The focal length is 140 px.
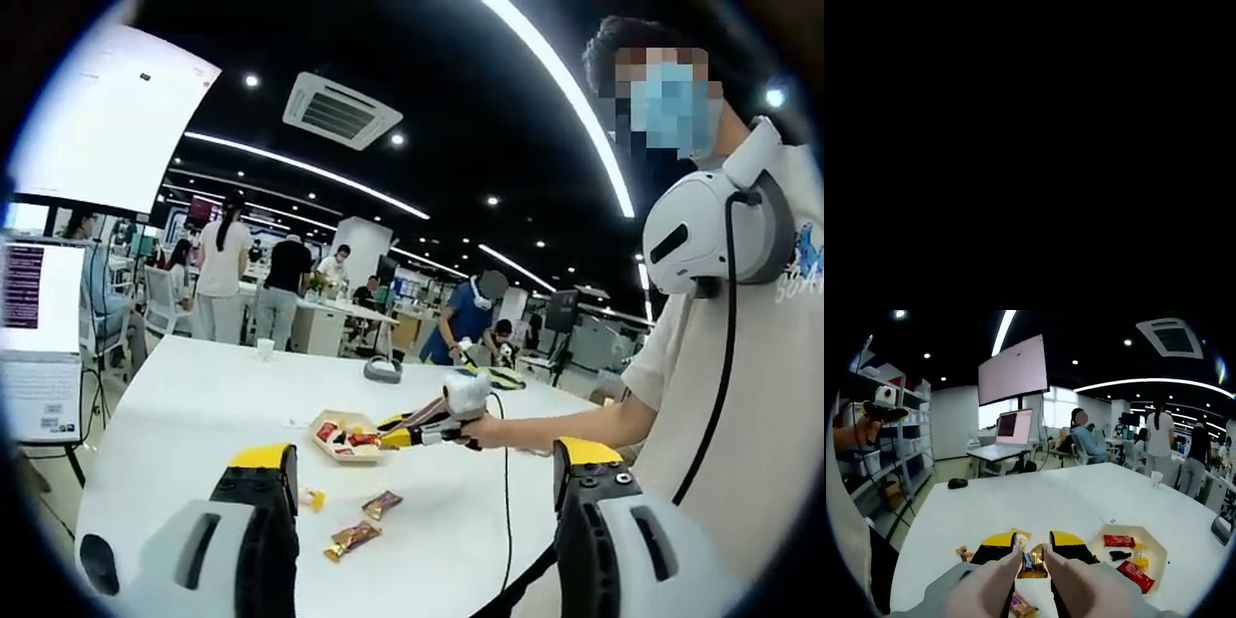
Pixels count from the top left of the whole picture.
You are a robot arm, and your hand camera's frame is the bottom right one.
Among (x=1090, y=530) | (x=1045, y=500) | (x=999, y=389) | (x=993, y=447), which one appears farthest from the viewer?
(x=993, y=447)

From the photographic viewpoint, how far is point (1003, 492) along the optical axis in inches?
20.05

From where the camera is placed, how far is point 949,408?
11.708 feet

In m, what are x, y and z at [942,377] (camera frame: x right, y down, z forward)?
(-2.552, -2.557, 2.508)

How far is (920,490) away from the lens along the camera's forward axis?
1895 mm

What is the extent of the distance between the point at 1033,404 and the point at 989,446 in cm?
425.7

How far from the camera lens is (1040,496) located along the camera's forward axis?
1.586 feet

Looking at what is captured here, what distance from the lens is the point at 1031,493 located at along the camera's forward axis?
50.7 centimetres

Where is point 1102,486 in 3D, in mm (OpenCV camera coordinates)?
(311, 78, 557)

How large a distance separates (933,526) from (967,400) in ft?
15.205

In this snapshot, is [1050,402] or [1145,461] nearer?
[1145,461]

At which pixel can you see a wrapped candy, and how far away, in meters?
(1032, 562), 0.091 meters

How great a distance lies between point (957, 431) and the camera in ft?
12.804

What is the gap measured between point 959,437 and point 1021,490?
436.1 cm

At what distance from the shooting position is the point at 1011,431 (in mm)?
848

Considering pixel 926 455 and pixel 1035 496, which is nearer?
pixel 1035 496

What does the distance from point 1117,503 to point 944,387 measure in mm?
5245

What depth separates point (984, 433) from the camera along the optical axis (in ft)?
7.916
